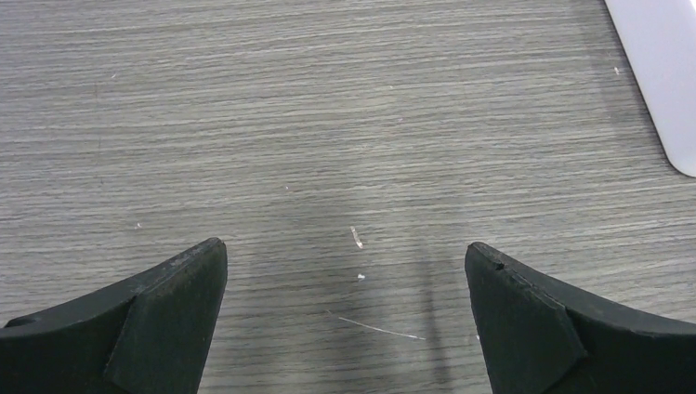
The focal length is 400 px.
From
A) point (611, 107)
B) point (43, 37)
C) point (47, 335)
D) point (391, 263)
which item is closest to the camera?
point (47, 335)

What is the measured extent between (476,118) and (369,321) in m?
0.111

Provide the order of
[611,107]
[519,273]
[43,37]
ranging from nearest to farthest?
1. [519,273]
2. [611,107]
3. [43,37]

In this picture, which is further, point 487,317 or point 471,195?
point 471,195

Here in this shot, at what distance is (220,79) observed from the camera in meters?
0.211

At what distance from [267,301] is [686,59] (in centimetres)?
21.1

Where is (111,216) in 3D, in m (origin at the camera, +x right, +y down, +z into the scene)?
(-0.110, 0.009, 0.187)

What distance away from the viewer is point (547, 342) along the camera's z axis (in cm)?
8.7

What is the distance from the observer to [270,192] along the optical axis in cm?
18.9

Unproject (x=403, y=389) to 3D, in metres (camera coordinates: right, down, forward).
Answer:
(0.022, 0.077, 0.159)

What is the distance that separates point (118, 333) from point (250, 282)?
0.312ft

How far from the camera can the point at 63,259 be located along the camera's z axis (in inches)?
7.10

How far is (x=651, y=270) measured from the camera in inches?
6.78

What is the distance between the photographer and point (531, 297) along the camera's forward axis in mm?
94

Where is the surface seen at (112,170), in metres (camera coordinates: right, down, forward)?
(-0.114, -0.013, 0.195)

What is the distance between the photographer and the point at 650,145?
0.631 feet

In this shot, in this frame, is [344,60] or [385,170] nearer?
[385,170]

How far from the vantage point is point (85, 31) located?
0.223m

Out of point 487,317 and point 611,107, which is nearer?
point 487,317

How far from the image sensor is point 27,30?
0.225 m

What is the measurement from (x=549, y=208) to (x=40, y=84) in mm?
265

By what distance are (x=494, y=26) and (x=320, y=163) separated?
12.3 cm

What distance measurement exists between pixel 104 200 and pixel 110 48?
0.089 meters
